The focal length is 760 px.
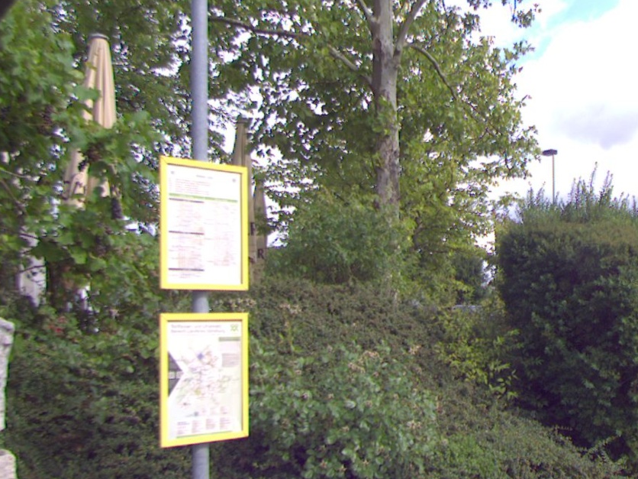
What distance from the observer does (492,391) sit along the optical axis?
4.62 meters

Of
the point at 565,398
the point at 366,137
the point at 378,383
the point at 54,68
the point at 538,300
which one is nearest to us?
the point at 378,383

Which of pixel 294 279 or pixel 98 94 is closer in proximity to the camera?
pixel 98 94

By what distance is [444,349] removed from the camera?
4.76 m

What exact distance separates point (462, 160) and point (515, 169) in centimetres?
320

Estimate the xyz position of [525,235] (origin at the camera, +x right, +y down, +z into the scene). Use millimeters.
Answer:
(1376, -31, 4920)

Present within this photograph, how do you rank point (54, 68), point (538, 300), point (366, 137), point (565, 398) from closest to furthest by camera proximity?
point (54, 68) → point (565, 398) → point (538, 300) → point (366, 137)

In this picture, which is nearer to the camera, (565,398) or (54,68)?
(54,68)

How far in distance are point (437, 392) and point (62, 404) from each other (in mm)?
1970

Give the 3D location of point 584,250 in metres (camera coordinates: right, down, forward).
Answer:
(1.64, 0.06, 4.52)

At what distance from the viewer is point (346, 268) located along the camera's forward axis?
5.66m

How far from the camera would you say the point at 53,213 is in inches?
160

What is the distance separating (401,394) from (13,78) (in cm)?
247

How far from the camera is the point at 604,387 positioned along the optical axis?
4.41 m

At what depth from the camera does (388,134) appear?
9.98 metres

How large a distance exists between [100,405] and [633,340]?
9.58ft

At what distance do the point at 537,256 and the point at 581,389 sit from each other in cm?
87

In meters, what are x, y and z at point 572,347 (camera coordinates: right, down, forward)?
(1.60, 0.65, 4.57)

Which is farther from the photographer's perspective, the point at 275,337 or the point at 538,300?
the point at 538,300

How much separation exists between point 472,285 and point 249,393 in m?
1.65

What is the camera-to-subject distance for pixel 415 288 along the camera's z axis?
6.11 metres

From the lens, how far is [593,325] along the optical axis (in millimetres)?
4550

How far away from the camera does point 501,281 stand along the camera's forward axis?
498cm
